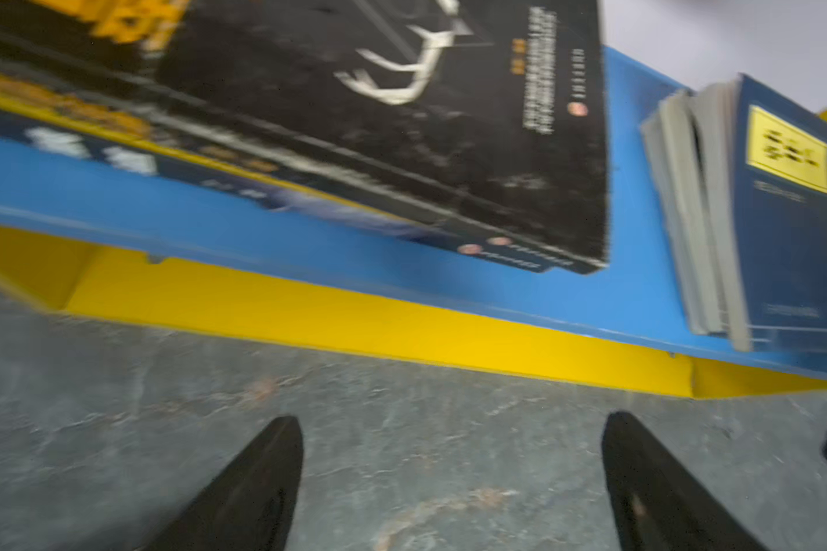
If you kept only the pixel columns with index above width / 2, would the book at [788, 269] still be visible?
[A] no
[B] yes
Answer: B
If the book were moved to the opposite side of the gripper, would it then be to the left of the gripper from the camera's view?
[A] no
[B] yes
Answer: B
